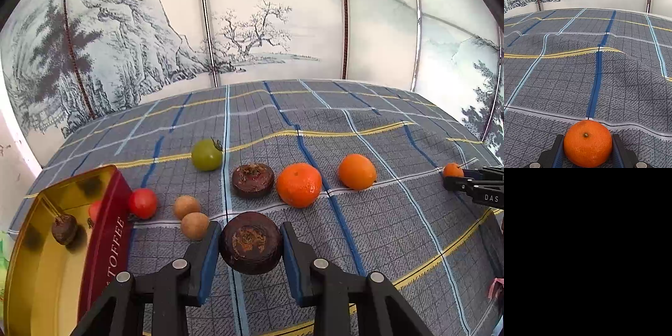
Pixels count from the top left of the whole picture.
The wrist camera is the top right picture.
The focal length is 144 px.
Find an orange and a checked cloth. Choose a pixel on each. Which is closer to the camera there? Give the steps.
Orange: pixel (588, 143), depth ~ 9.9 cm
Checked cloth: pixel (633, 73), depth ~ 16.1 cm
Depths: 9.9 < 16.1
Closer: orange
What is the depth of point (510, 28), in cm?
36.4
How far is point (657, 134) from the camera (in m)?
0.12
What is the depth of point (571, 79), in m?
0.19
